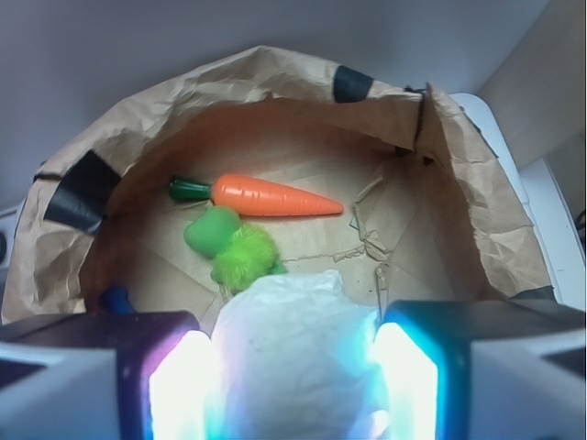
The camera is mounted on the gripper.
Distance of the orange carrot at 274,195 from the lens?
About 247 mm
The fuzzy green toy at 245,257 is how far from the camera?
About 219 mm
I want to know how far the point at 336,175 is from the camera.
About 259 mm
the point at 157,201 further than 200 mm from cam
Yep
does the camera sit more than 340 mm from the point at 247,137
Nope
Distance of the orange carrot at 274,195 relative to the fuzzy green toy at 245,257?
About 58 mm
